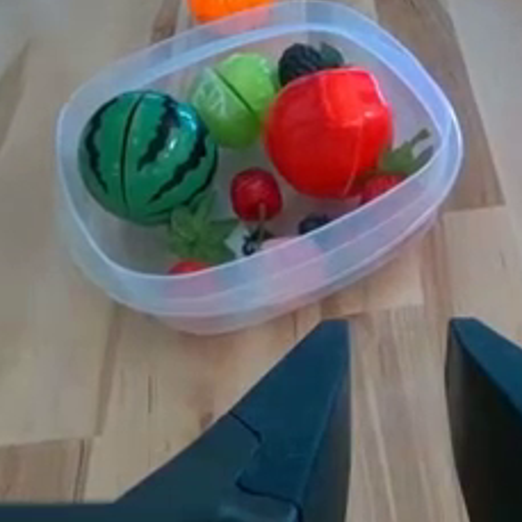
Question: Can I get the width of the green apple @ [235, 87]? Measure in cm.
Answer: roughly 3.8 cm

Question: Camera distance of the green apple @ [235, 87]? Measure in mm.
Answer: Around 328 mm.

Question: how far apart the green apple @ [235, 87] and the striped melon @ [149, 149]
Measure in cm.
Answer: 5.0 cm

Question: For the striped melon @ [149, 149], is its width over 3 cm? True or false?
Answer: true

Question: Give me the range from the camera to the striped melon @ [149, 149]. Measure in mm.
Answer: Depth: 303 mm.

